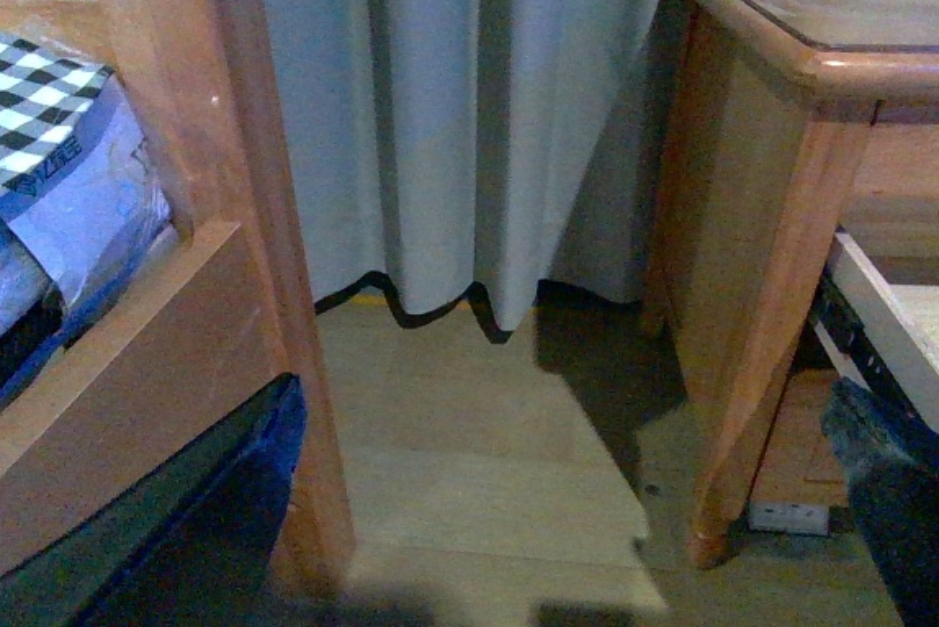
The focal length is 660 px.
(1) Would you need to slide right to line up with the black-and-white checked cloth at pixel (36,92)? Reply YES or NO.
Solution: NO
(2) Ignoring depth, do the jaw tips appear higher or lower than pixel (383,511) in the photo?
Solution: In the photo, the jaw tips appear higher than pixel (383,511).
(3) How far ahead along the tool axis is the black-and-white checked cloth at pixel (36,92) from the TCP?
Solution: 0.227 m from the fingertips.
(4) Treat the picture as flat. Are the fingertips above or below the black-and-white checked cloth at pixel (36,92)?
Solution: The fingertips appear below the black-and-white checked cloth at pixel (36,92) in the picture.
